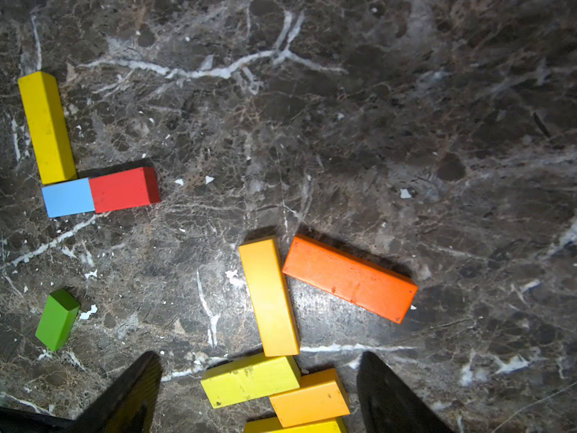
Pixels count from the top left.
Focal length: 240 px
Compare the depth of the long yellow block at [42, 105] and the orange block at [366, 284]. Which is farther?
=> The long yellow block
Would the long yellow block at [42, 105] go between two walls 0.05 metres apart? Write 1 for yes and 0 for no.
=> 1
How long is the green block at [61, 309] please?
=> ~0.063 metres
